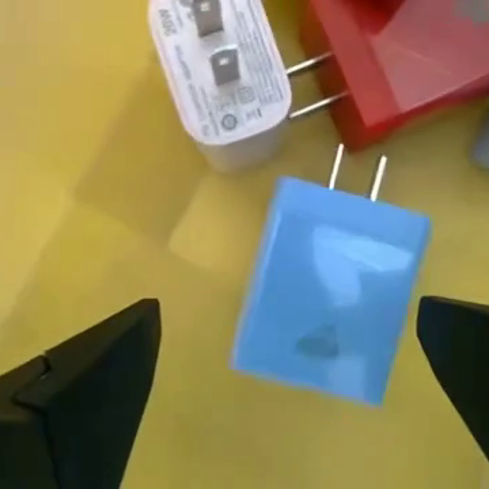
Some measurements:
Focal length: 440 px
Check the distance from my fingertips to the red plug block at 427,57. I need it in inches.
Answer: 3
Is the blue plug block at 330,294 sitting left or right of the fingertips?
Answer: right
In the image from the wrist camera, what shift lines the gripper up on the white plug block at 216,79 (inches)? Use signs: + is right and up.
Answer: -1, +2
